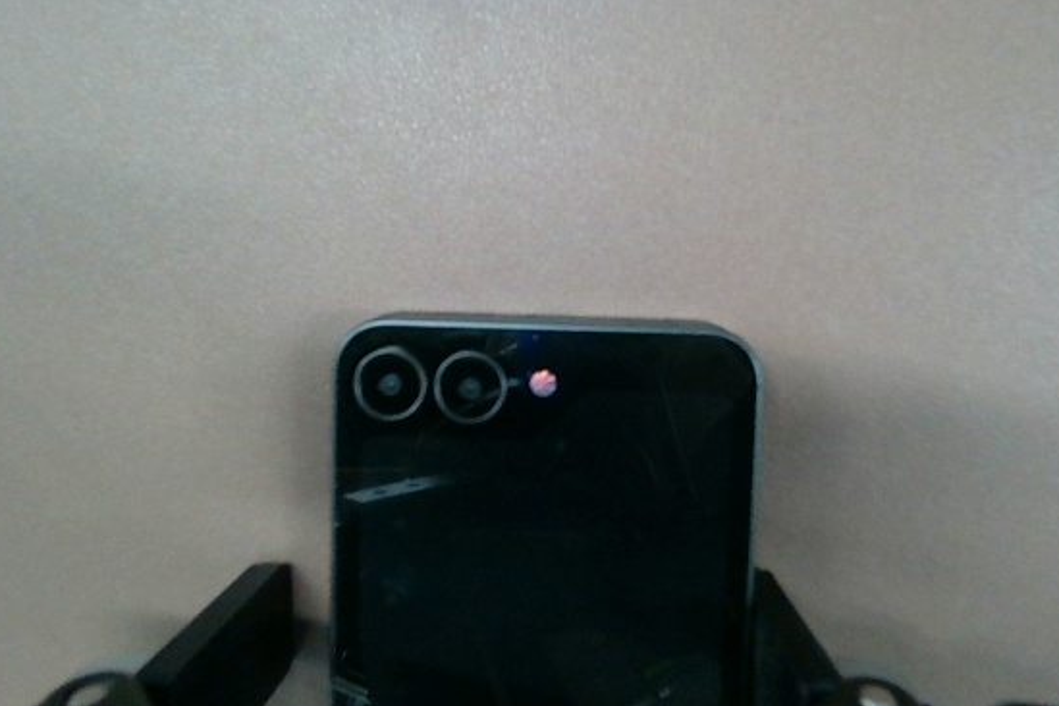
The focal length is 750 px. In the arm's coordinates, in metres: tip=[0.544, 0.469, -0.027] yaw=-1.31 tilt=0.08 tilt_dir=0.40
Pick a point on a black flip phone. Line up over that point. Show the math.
Black flip phone: at (544, 508)
Spot straight below the gripper: (518, 579)
Error right in the image ~ 0.008 m
Error up in the image ~ 0.026 m
Image right, in the arm's axes = (cos(yaw), sin(yaw)) = (cos(-1.31), sin(-1.31)) = (0.258, -0.966)
Image up, in the arm's axes = (-sin(yaw), cos(yaw)) = (0.966, 0.258)
Move = error right * image right + error up * image up = 0.008 * (0.258, -0.966) + 0.026 * (0.966, 0.258) = (0.027, -0.001) m
Goal = tip + move = (0.544, 0.469) + (0.027, -0.001) = (0.571, 0.468) m
Length of the move = sqrt(0.027**2 + (-0.001)**2) = 0.027 m
Lined up before moving (within 0.02 m)? 0.027 >= 0.02, so no
